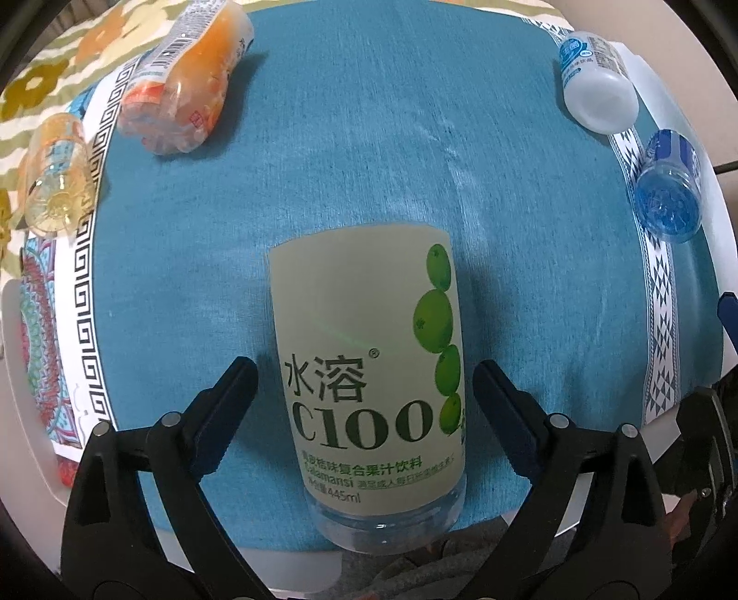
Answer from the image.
Checking: how far is the spot at pixel (332, 78) from the spot at pixel (535, 376)?
[1] 10.7 cm
[2] 20.4 cm
[2]

How far does the camera sit from the spot at pixel (217, 411)?
[1] 14.7 cm
[2] 7.4 cm
[2]

What distance separates the spot at pixel (125, 297) from the camera?
[1] 12.0 cm
[2] 8.1 cm
[3] 17.8 cm
[4] 5.5 cm
[1]

Tell me how far into the scene the spot at pixel (273, 420) sits, measured from the camera.
[1] 20.2 cm
[2] 33.8 cm
[3] 7.2 cm
[4] 12.0 cm
[4]

The spot at pixel (535, 376) — depth?
[1] 12.8 cm
[2] 39.3 cm
[3] 18.6 cm
[4] 27.0 cm
[1]

What's the z-distance of the spot at pixel (155, 330) from the camera?
[1] 12.0 cm
[2] 6.3 cm
[3] 22.9 cm
[1]

Need depth of the spot at pixel (332, 78) from the camera.
[1] 13.5 cm
[2] 21.6 cm
[1]

